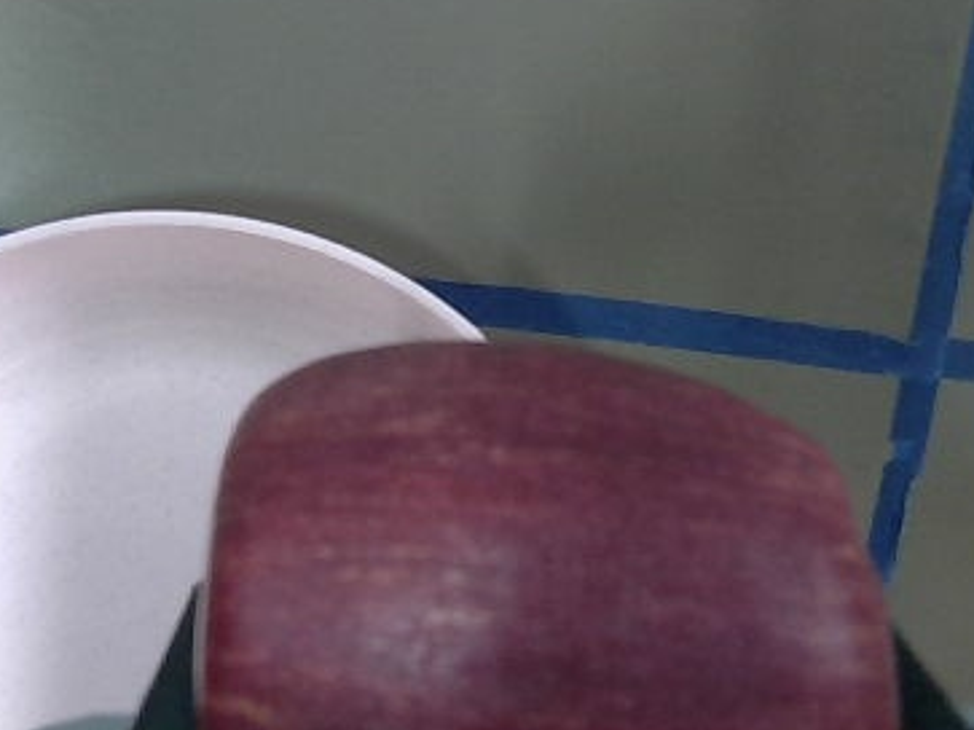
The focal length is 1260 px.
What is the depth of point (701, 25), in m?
0.283
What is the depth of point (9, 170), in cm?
27.6
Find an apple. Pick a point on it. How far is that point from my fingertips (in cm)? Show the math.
Where the fingertips would meet: pixel (522, 646), depth ≈ 15.9 cm
Apple: pixel (551, 707), depth ≈ 11.1 cm
Forward = object depth - fingertip depth = 11.1 - 15.9 = -4.8 cm
Right of the fingertips ≈ -0.1 cm
Down from the fingertips ≈ -0.6 cm
Total distance = sqrt(forward^2 + right^2 + down^2) = sqrt((-4.8)^2 + (-0.1)^2 + (-0.6)^2) = 4.8 cm
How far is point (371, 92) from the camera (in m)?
0.280
